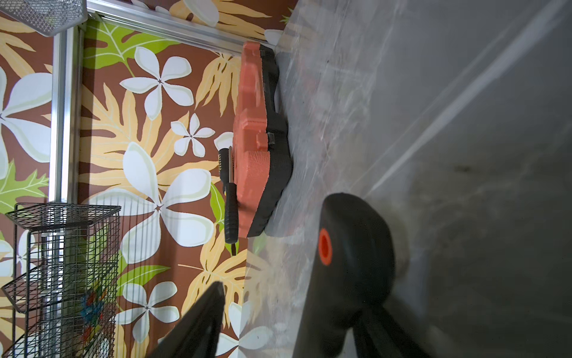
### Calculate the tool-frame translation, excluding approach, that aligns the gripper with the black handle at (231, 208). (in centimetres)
It's 6.5 cm left and 4.8 cm down in the gripper's frame.

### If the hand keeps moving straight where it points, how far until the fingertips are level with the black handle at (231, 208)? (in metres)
0.136 m.

